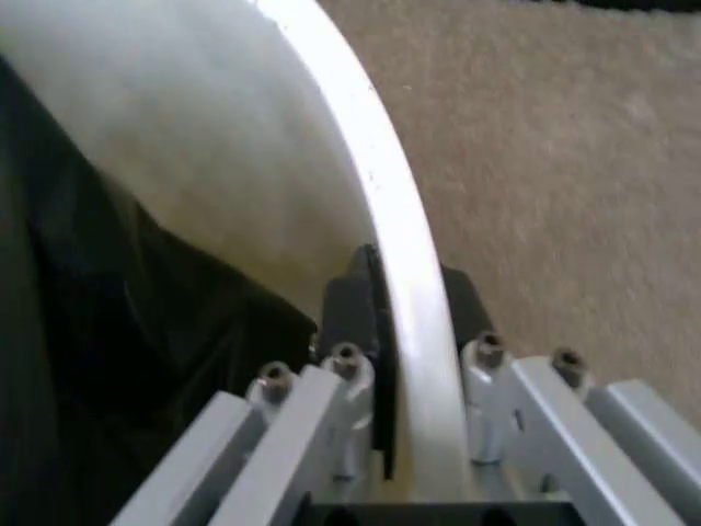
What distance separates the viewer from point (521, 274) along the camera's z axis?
0.985ft

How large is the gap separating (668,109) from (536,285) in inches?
5.61

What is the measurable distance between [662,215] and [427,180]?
0.182 meters

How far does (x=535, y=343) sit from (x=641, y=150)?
141 millimetres

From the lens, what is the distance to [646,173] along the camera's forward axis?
27.7cm

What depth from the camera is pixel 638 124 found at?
0.282 m

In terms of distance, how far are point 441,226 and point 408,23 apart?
6.41 inches

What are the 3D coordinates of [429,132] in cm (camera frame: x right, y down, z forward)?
(8.0, -9.6, 34.2)

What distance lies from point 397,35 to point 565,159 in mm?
185

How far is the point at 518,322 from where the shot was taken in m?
0.297

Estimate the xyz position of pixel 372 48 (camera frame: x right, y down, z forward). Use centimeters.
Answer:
(2.8, -17.1, 37.3)

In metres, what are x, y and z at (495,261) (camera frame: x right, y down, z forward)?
(0.130, -0.003, 0.309)

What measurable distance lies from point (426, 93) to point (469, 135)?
0.053 metres

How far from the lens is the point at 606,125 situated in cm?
29.0

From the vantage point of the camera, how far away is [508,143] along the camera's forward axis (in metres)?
0.316

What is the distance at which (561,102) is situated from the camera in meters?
0.304

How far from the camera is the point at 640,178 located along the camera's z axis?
10.95 inches

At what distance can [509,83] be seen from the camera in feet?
1.052
